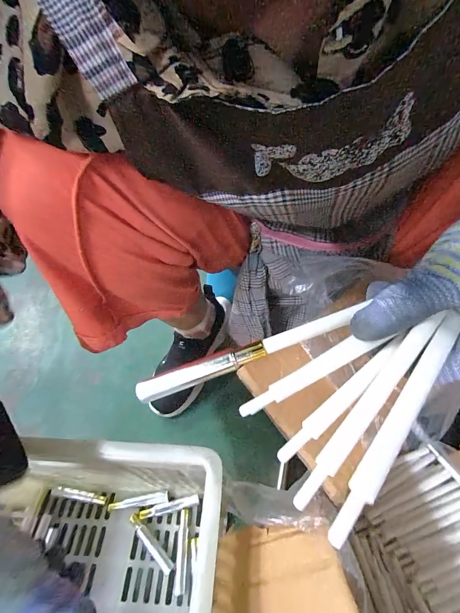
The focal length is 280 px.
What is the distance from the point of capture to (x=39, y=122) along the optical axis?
140 mm

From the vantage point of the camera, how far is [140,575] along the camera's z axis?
380mm

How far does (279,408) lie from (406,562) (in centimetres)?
32.2

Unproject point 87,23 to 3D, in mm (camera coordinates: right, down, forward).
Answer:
(-64, -127, 124)

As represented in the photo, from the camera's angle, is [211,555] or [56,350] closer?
[211,555]

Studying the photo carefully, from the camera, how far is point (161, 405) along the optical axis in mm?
504

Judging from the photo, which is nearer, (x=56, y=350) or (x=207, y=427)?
(x=207, y=427)

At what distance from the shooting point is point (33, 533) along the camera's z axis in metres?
0.41

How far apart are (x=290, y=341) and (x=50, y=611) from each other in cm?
22.0

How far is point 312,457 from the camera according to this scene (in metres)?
0.22

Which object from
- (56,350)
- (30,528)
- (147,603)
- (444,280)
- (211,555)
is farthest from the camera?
(56,350)

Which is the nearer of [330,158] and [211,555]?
[330,158]

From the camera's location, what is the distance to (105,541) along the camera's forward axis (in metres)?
0.40

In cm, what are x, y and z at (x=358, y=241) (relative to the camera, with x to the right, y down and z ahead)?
(14.2, -7.2, 30.6)

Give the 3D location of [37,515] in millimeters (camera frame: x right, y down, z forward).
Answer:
(-297, 322, 425)

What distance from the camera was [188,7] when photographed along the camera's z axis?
128mm

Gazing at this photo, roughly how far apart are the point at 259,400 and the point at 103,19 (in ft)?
0.65

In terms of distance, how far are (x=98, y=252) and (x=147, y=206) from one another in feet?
0.17

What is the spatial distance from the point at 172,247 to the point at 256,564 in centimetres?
26.6

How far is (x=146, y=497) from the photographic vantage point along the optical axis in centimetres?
41.7

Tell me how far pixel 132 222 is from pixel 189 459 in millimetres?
196

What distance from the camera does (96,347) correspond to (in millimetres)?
299

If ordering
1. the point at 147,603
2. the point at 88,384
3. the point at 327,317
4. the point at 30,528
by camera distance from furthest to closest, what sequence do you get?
the point at 88,384, the point at 30,528, the point at 147,603, the point at 327,317
